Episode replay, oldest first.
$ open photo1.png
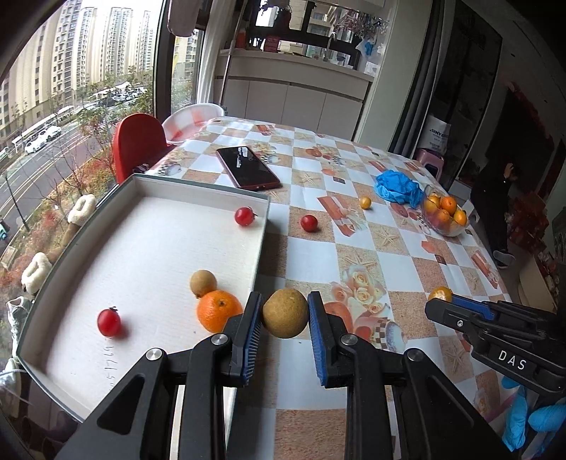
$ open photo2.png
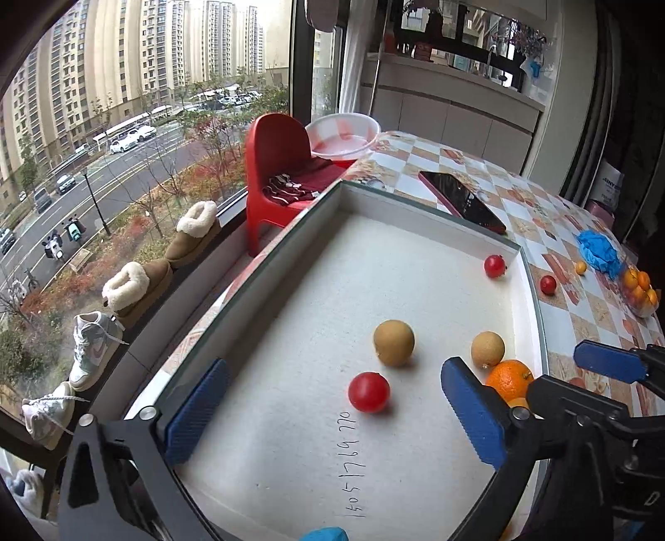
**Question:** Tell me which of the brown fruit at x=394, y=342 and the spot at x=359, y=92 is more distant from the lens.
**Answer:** It would be the spot at x=359, y=92.

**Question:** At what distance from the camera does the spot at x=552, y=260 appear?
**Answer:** 266mm, roughly.

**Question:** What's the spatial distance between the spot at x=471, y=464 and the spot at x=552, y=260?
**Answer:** The distance is about 311mm.

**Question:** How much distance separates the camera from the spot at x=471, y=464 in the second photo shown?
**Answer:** Around 109mm.

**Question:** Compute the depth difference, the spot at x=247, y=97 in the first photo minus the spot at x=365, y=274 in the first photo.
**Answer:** That's about 1093mm.

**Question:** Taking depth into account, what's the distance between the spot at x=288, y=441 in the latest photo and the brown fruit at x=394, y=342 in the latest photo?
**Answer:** Best guess: 81mm.

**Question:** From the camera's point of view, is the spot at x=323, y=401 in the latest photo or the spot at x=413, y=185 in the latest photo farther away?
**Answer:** Probably the spot at x=413, y=185 in the latest photo.

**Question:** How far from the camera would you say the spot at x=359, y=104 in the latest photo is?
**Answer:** The camera is 1324mm from the spot at x=359, y=104 in the latest photo.

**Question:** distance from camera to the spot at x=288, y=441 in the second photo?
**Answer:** Approximately 116mm.

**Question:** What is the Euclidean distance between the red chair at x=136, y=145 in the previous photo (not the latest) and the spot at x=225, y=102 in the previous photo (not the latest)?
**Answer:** Straight line: 941mm.

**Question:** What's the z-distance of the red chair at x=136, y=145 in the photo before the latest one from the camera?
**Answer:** Around 698mm.

